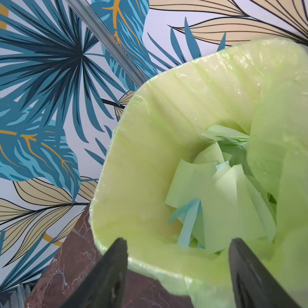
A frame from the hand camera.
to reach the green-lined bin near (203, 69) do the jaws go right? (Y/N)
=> Y
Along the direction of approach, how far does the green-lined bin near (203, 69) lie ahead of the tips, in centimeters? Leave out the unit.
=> 17.7
